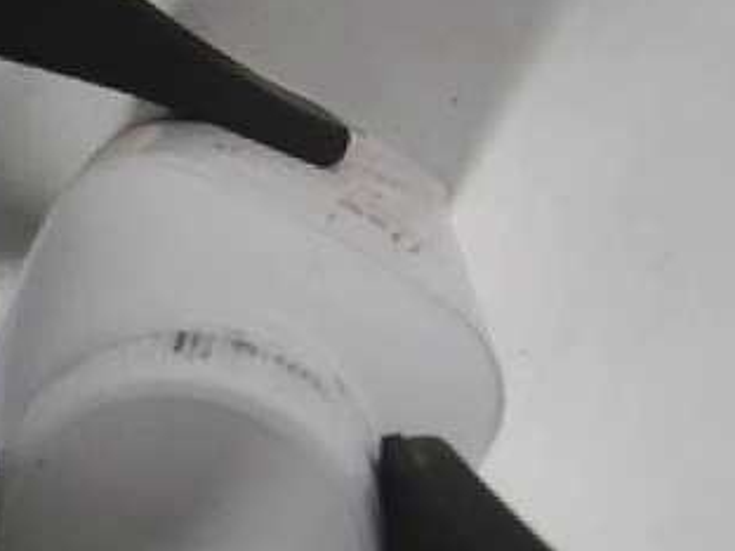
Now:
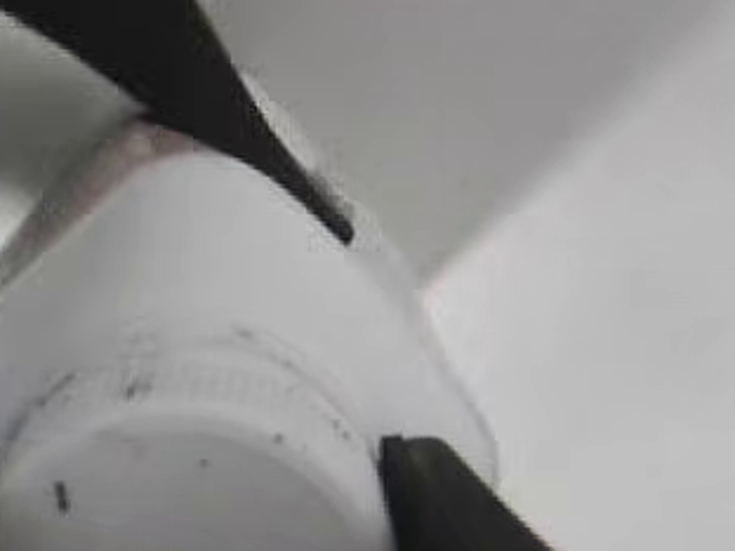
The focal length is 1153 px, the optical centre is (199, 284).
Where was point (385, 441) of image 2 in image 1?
on the gripper
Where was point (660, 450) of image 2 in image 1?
out of view
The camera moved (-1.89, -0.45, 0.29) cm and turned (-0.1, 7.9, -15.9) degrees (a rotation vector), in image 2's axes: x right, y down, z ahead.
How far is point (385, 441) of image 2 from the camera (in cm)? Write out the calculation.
Match in image 1: it moves with the camera, so can't triangulate
Depth ≈ 11.6 cm
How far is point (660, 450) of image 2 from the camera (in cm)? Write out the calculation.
Match in image 1: out of view, so can't triangulate
Depth ≈ 22.9 cm
